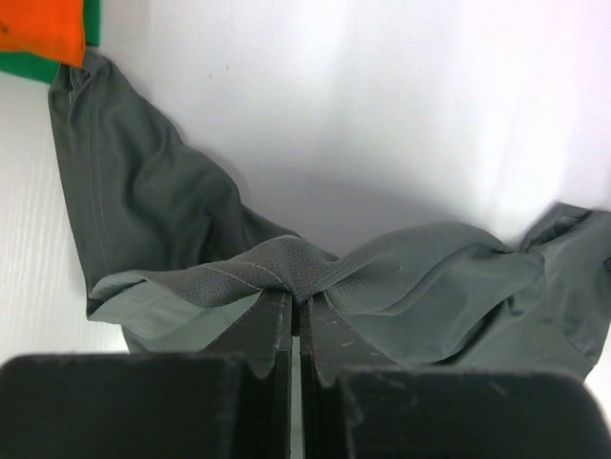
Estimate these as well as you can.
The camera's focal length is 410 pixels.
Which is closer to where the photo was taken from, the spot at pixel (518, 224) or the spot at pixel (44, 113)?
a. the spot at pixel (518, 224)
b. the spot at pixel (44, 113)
b. the spot at pixel (44, 113)
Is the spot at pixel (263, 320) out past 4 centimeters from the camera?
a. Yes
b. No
a. Yes
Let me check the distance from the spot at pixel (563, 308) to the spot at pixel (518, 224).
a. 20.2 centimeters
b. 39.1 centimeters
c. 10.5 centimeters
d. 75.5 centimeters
c. 10.5 centimeters
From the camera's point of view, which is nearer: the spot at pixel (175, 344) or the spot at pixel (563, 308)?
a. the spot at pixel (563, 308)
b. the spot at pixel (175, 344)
b. the spot at pixel (175, 344)
